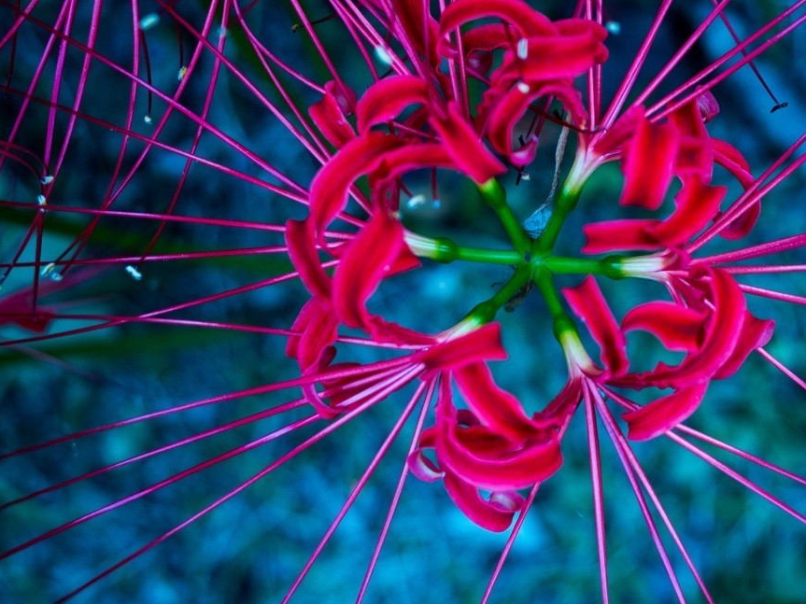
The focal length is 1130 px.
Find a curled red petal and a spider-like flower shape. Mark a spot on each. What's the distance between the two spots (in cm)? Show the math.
Curled red petal: at (366, 265), depth ≈ 19.6 cm
Spider-like flower shape: at (610, 251), depth ≈ 21.3 cm
Difference across the image ≈ 4.3 cm
Depth difference = 21.3 − 19.6 = 1.7 cm
Total distance = √(difference across the image² + depth difference²) = √(4.3² + 1.7²) = 4.6 cm
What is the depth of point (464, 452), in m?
0.204
